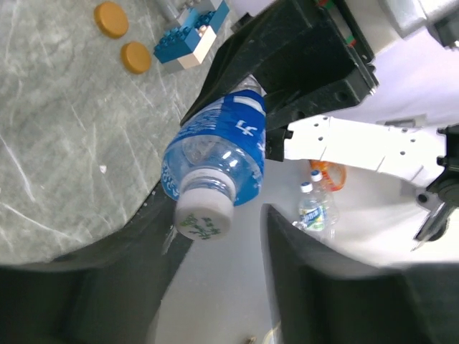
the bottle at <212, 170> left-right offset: 3 mm left
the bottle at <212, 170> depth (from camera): 149 mm
